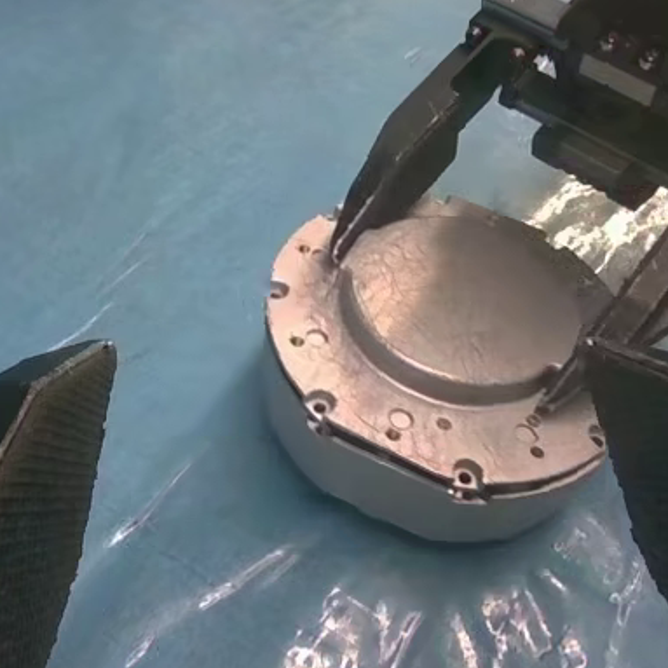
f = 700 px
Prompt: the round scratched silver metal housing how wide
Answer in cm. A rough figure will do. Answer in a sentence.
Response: The round scratched silver metal housing measures 6 cm across.

